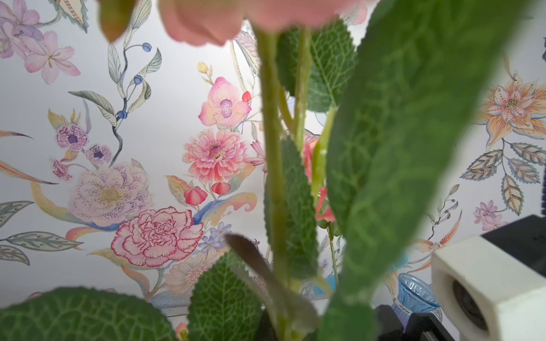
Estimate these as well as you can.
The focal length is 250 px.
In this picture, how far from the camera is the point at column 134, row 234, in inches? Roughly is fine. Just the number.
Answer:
19
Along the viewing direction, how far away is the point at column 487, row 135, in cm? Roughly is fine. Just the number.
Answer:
71
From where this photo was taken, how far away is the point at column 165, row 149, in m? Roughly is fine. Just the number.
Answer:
0.45
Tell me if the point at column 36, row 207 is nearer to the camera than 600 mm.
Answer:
Yes.
